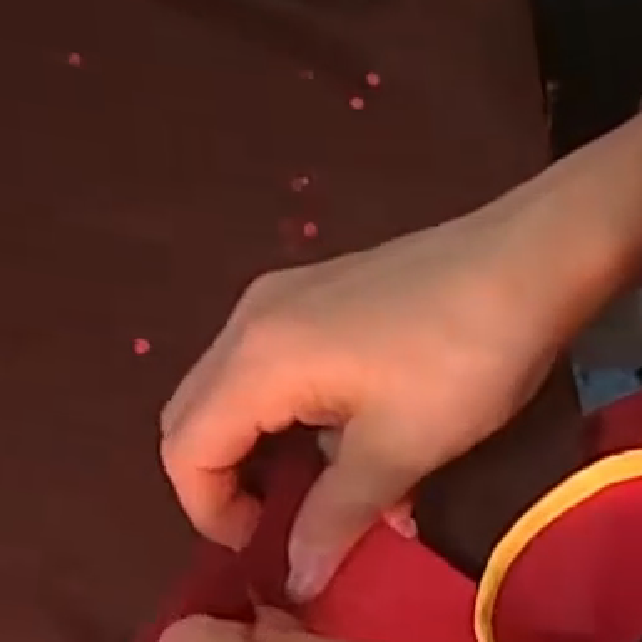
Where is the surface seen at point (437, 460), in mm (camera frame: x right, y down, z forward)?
(28, 34, 259)

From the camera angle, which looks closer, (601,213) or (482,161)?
(601,213)

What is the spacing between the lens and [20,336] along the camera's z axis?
36.1 centimetres

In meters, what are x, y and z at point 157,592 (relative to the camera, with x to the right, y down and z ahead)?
(-0.050, 0.083, 0.326)

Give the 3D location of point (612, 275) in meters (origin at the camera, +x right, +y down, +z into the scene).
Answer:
(0.069, -0.011, 0.253)

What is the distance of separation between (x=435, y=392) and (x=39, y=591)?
0.151 m

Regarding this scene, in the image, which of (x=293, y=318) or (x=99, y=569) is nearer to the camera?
(x=293, y=318)

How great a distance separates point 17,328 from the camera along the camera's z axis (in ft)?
1.187

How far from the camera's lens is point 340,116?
0.394 metres

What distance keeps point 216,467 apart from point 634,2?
47.4cm

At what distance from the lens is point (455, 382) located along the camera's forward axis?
0.251 meters

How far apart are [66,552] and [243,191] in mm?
139

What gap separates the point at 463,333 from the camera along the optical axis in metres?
0.249

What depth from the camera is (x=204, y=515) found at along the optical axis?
0.264 metres

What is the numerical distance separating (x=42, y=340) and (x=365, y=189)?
124mm

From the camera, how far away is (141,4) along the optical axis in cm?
41.4

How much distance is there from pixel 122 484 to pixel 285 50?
6.82 inches

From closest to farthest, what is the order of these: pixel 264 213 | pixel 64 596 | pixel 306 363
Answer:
pixel 306 363, pixel 64 596, pixel 264 213

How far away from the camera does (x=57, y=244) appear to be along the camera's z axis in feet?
1.231

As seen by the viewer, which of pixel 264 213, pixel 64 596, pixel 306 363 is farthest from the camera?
pixel 264 213

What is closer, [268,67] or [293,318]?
[293,318]

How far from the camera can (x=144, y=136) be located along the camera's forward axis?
0.394 metres
